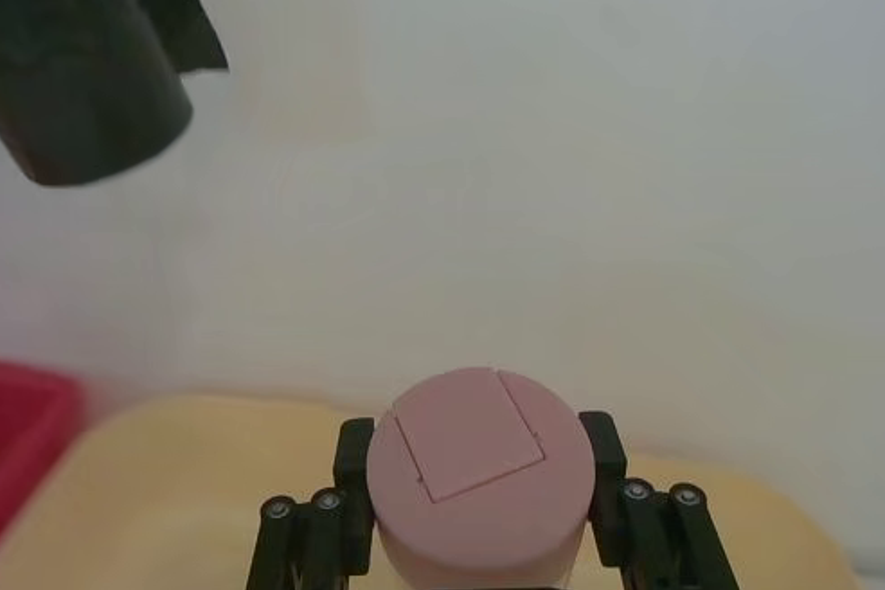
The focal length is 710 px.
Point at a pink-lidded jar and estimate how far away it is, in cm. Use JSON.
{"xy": [482, 475], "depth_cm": 14.9}
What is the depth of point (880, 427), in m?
0.360
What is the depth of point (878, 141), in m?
0.284
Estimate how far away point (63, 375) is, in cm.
36.5
